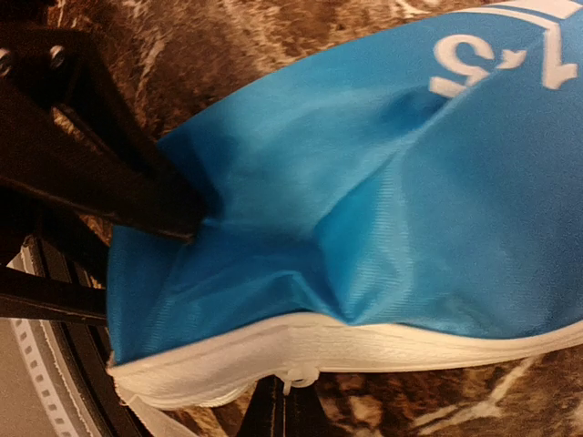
Along the camera's viewing axis, the point at (168, 43) is 5 inches out.
From the camera's viewpoint, the closer of the point at (23, 338) and the point at (175, 184) is the point at (175, 184).
distance from the point at (363, 241) to the white zip edging at (364, 351) is roughly 1 inch
The point at (175, 184) and the point at (168, 43) are 3 inches apart.
The point at (480, 370) is at a depth of 3 inches.
